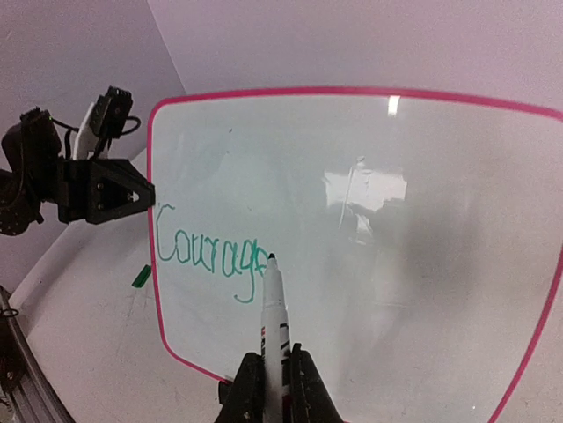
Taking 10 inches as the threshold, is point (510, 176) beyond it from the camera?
no

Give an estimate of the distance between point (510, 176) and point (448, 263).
About 2.7 inches, straight-line.

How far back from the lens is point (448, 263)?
That's 6.8 inches.

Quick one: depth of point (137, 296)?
Roughly 17.0 inches from the viewpoint.

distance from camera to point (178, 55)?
Depth: 31.5 inches.

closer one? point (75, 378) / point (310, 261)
Going with point (310, 261).

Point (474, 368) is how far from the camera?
6.7 inches or so.

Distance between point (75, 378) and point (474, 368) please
About 19.8 inches apart.

